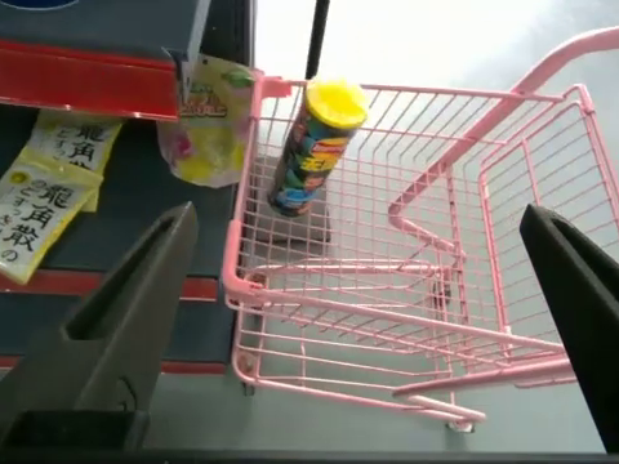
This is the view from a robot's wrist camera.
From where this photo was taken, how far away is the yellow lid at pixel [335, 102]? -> 42.7cm or so.
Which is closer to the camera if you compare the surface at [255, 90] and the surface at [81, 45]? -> The surface at [81, 45] sits closer.
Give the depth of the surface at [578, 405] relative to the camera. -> About 117.3cm from the camera.
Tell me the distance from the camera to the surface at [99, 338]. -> 7.8cm from the camera.
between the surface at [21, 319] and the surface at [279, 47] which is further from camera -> The surface at [279, 47] is farther.
